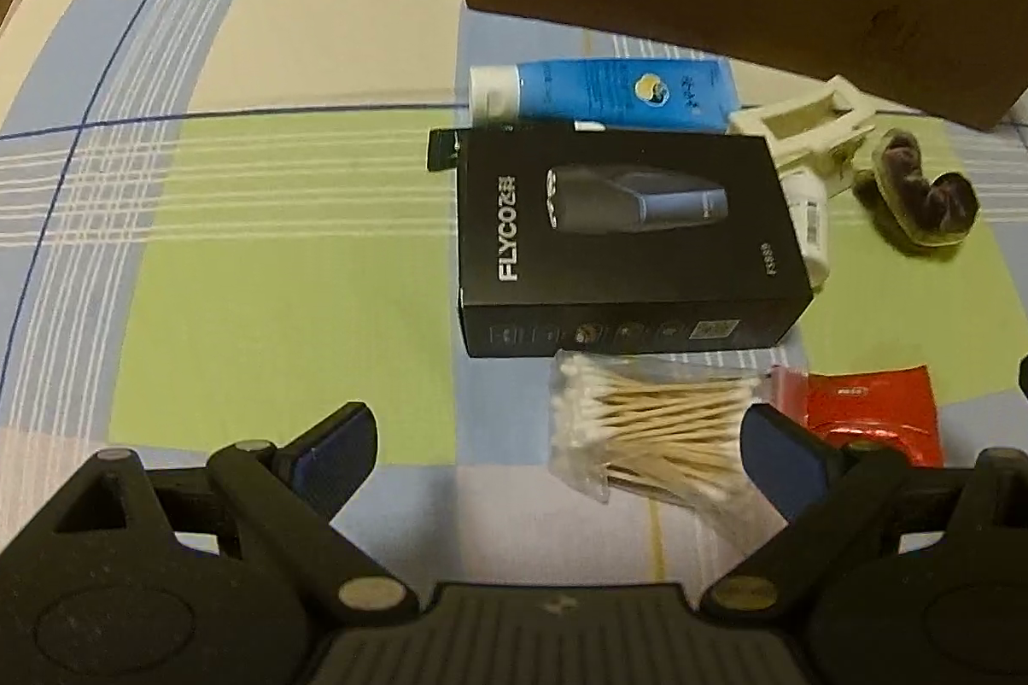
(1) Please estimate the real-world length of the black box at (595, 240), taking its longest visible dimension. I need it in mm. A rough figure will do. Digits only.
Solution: 125
